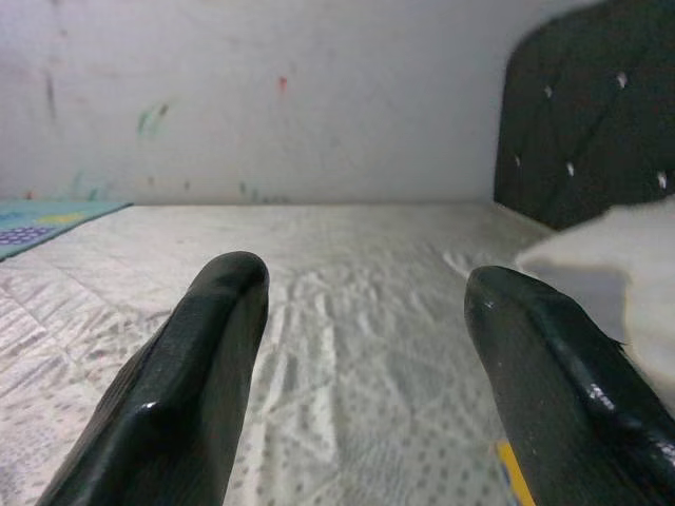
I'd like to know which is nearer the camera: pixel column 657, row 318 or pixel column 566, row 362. pixel column 566, row 362
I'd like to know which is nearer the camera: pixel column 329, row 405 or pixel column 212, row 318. pixel column 212, row 318
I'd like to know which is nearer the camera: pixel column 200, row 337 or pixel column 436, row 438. pixel column 200, row 337
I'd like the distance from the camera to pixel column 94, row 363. approx. 19.7 inches
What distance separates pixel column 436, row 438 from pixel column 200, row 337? approx. 14.9 inches
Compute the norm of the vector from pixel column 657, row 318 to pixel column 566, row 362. approx. 16.8 inches
